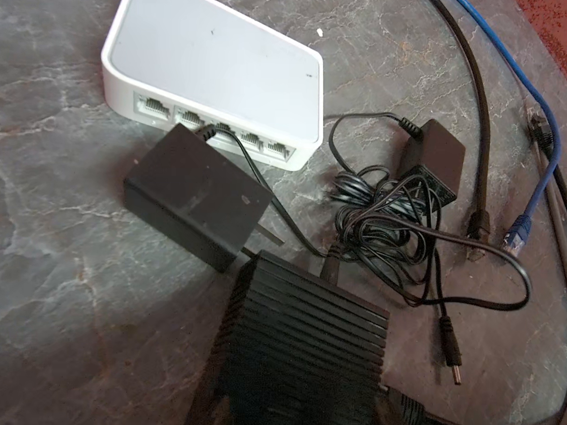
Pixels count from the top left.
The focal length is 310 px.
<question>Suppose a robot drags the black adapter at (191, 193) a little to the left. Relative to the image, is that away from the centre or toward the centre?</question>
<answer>away from the centre</answer>
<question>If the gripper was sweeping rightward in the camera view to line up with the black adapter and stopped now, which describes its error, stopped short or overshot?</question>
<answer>overshot</answer>
